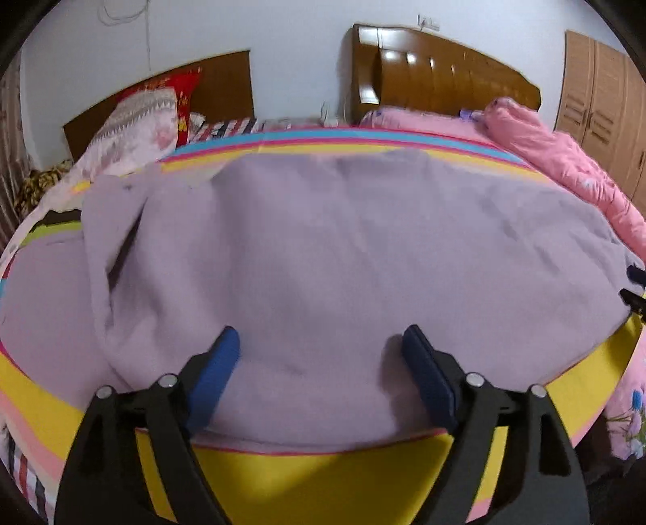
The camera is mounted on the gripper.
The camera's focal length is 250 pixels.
[INFO] nearest to cam (the surface at [436, 280]|the striped bedsheet at [323, 477]): the striped bedsheet at [323, 477]
[INFO] the surface at [476, 168] distance from viewpoint: 325 millimeters
[INFO] distance between the surface at [355, 473] and the striped bedsheet at [323, 477]: 13 millimeters
[INFO] farther of the surface at [217, 188] and the surface at [198, 166]: the surface at [198, 166]
[INFO] the surface at [504, 354] depth (from camera): 107 millimeters
[INFO] the surface at [355, 473] observed depth: 76 millimeters
